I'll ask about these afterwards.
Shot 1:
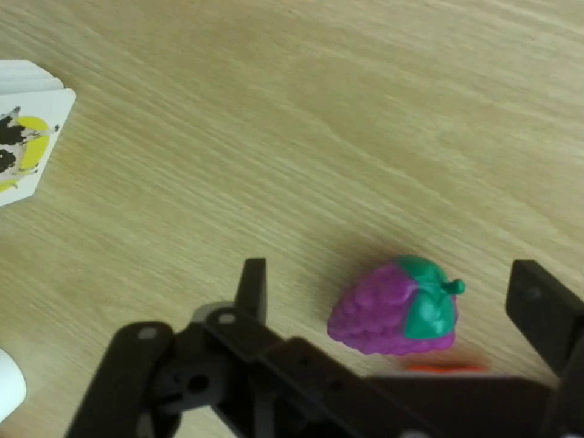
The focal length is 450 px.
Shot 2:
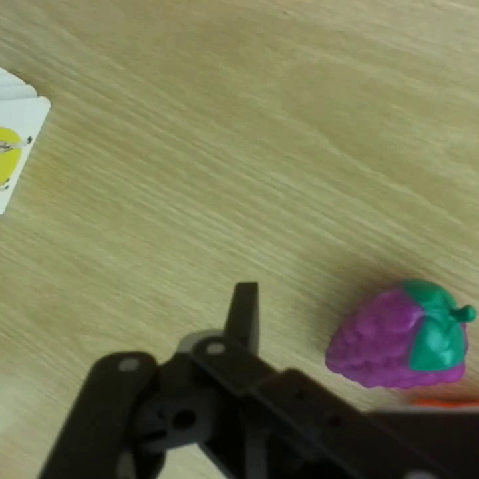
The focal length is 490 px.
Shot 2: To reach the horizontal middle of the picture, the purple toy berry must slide left.
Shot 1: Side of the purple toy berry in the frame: right.
